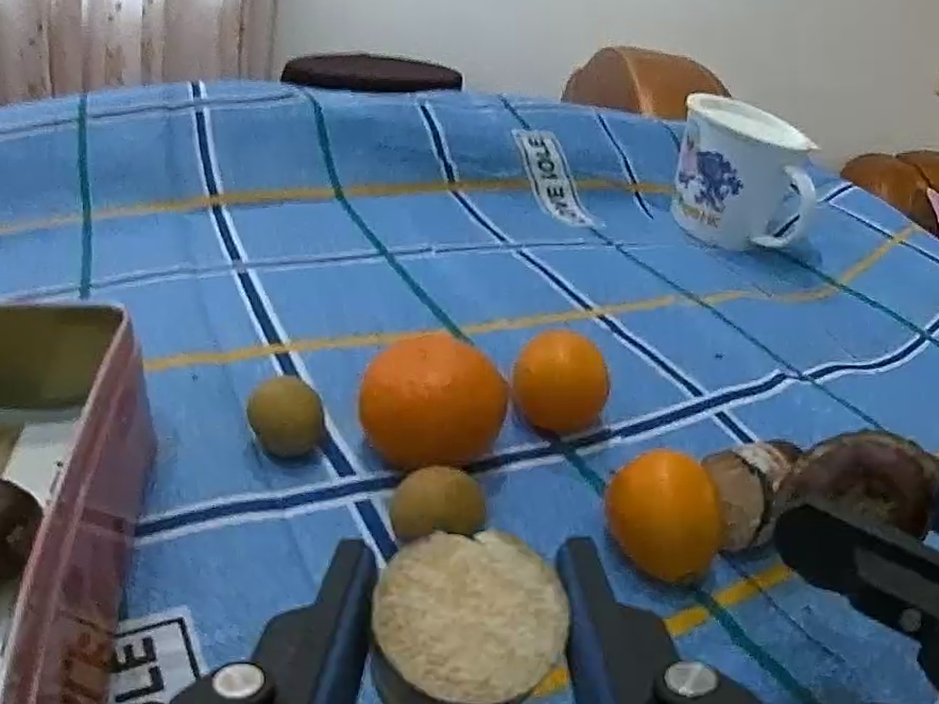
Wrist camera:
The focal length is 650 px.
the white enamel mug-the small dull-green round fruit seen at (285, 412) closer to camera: The small dull-green round fruit
